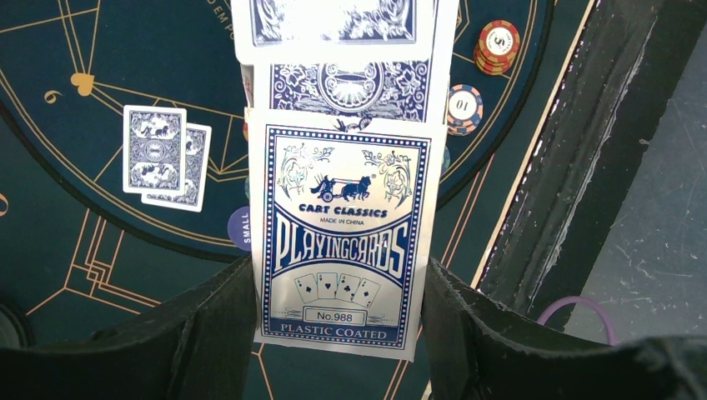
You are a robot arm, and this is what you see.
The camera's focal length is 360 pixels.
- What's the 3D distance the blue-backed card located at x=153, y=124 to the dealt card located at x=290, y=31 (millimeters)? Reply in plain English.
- The distance of the blue-backed card located at x=153, y=124 from the dealt card located at x=290, y=31 is about 309 millimeters.
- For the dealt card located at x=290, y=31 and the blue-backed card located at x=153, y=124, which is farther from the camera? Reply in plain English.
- In this photo, of the dealt card located at x=290, y=31 and the blue-backed card located at x=153, y=124, the more distant one is the blue-backed card.
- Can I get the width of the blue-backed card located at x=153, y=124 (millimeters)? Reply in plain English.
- A grasp on the blue-backed card located at x=153, y=124 requires a jaw opening of about 63 millimeters.
